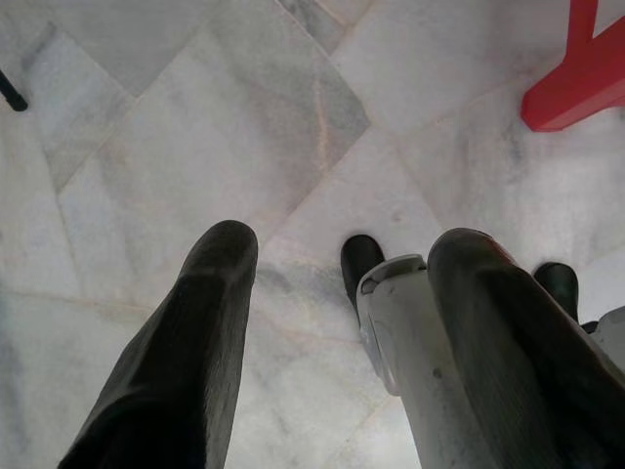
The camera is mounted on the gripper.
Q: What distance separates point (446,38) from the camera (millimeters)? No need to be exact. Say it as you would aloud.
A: Six hundred thirty-nine millimetres.
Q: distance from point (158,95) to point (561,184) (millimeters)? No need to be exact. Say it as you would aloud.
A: Six hundred eighty-one millimetres.
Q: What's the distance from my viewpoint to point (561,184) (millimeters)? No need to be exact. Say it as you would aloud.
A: Six hundred thirty-two millimetres.
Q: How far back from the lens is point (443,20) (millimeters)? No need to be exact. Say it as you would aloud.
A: Six hundred thirty-nine millimetres.
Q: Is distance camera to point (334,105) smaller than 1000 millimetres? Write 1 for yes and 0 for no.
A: 1
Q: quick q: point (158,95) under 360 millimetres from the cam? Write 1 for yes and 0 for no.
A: 0
